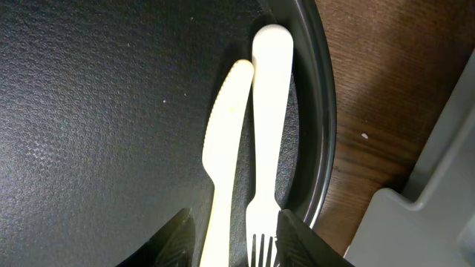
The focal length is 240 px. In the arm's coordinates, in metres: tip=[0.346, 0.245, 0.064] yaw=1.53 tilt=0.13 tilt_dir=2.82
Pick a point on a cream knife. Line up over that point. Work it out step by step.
Cream knife: pixel (225, 127)
Where the gripper would land: (232, 159)
Offset right in the image ≈ -0.003 m
Offset up in the image ≈ 0.021 m
Image right, in the arm's axes = (cos(yaw), sin(yaw)) = (cos(1.53), sin(1.53)) = (0.041, 0.999)
Image up, in the arm's axes = (-sin(yaw), cos(yaw)) = (-0.999, 0.041)
Move = offset right * image right + offset up * image up = -0.003 * (0.041, 0.999) + 0.021 * (-0.999, 0.041) = (-0.021, -0.002) m
Target = tip + move = (0.346, 0.245) + (-0.021, -0.002) = (0.325, 0.243) m
Length of the move = sqrt((-0.021)^2 + (-0.002)^2) = 0.021 m
Lined up to begin with (within 0.02 m)? 0.021 >= 0.02, so no
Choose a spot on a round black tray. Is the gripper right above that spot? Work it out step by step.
Round black tray: pixel (111, 111)
Where the gripper would land: (232, 159)
Offset right in the image ≈ -0.073 m
Offset up in the image ≈ 0.029 m
Image right, in the arm's axes = (cos(yaw), sin(yaw)) = (cos(1.53), sin(1.53)) = (0.041, 0.999)
Image up, in the arm's axes = (-sin(yaw), cos(yaw)) = (-0.999, 0.041)
Move = offset right * image right + offset up * image up = -0.073 * (0.041, 0.999) + 0.029 * (-0.999, 0.041) = (-0.032, -0.072) m
Target = tip + move = (0.346, 0.245) + (-0.032, -0.072) = (0.314, 0.173) m
Length of the move = sqrt((-0.032)^2 + (-0.072)^2) = 0.079 m
Lined up (within 0.02 m)? 0.079 >= 0.02, so no
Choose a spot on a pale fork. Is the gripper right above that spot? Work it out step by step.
Pale fork: pixel (271, 111)
Where the gripper would land: (232, 159)
Offset right in the image ≈ 0.023 m
Offset up in the image ≈ 0.032 m
Image right, in the arm's axes = (cos(yaw), sin(yaw)) = (cos(1.53), sin(1.53)) = (0.041, 0.999)
Image up, in the arm's axes = (-sin(yaw), cos(yaw)) = (-0.999, 0.041)
Move = offset right * image right + offset up * image up = 0.023 * (0.041, 0.999) + 0.032 * (-0.999, 0.041) = (-0.031, 0.024) m
Target = tip + move = (0.346, 0.245) + (-0.031, 0.024) = (0.315, 0.269) m
Length of the move = sqrt((-0.031)^2 + 0.024^2) = 0.039 m
Lined up (within 0.02 m)? 0.039 >= 0.02, so no
